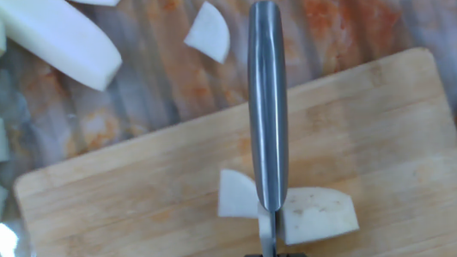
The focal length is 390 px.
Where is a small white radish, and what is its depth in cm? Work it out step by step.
Pixel: (209, 39)
Edge pixels: (203, 52), (221, 15)
Apparent size = sqrt((221 - 203)^2 + (52 - 15)^2) = 41 px
Real size: about 3.2 cm
Depth = focal length * real size / apparent size = 390 * 3.2 / 41 = 30.4 cm
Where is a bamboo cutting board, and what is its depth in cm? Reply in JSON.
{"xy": [129, 230], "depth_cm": 30.1}
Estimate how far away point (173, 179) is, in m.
0.297
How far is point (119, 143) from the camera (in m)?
0.300
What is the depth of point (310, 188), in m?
0.284
